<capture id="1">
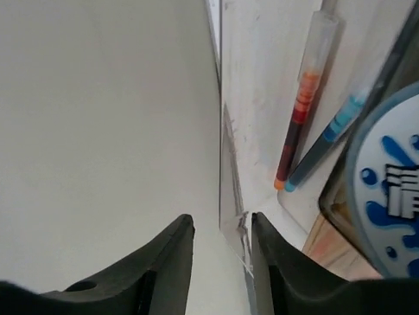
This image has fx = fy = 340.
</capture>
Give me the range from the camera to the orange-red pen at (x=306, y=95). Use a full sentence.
Relative to the camera, the orange-red pen at (x=306, y=95) sits at a depth of 7.6 inches.
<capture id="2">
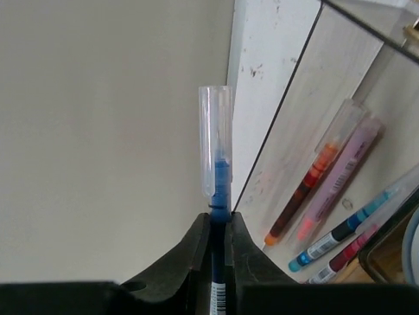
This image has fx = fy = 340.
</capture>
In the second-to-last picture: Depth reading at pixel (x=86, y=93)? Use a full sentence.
The distance from the camera to pixel (x=86, y=93) comes out to 11.4 inches.
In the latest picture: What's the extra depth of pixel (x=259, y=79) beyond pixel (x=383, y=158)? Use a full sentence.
Measured from the camera, pixel (x=259, y=79) sits behind pixel (x=383, y=158) by 3.2 inches.
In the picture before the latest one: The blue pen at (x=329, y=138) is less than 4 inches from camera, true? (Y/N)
N
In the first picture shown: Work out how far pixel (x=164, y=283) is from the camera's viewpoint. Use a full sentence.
The camera sees pixel (x=164, y=283) at a depth of 3.2 inches.
